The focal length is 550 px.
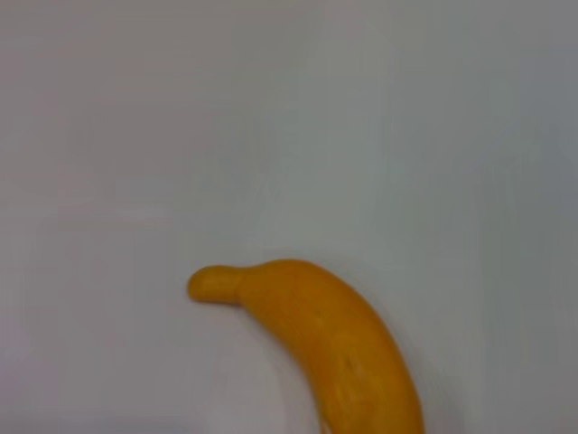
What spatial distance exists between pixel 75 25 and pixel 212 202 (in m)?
0.160

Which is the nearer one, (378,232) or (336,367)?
(336,367)

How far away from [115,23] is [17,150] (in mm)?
105

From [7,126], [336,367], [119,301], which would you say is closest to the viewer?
[336,367]

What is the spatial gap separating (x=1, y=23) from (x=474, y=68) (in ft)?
0.940

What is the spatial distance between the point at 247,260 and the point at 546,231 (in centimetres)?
14.0

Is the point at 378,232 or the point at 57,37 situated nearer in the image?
the point at 378,232

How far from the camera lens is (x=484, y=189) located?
0.886ft

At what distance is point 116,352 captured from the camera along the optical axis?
0.754 ft

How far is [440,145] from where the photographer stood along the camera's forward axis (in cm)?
28.5

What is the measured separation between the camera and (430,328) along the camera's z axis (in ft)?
0.767

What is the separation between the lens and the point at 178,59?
322 mm

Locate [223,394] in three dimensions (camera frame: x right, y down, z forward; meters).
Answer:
(-0.029, 0.071, 0.220)

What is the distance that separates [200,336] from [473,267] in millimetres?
125

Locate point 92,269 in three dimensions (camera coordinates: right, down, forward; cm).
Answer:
(-9.2, 2.3, 24.9)

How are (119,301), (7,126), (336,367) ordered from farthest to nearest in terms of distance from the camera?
(7,126)
(119,301)
(336,367)

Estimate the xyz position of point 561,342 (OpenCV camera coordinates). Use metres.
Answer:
(0.111, 0.052, 0.231)

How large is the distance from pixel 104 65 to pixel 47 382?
182mm

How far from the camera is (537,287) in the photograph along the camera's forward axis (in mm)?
243

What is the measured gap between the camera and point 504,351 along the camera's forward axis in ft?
0.750

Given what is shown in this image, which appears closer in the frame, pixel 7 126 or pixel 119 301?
pixel 119 301

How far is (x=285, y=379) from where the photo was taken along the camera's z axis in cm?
22.3

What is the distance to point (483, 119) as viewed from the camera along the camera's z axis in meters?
0.293
